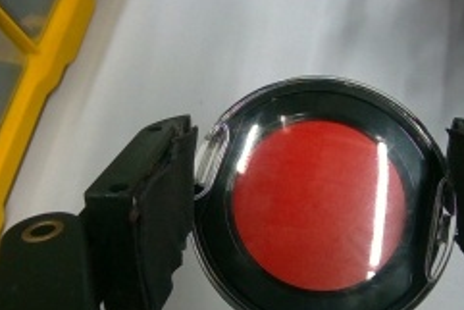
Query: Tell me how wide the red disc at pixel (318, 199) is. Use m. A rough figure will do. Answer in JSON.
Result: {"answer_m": 0.03}
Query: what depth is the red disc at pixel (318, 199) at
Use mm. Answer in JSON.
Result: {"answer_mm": 85}
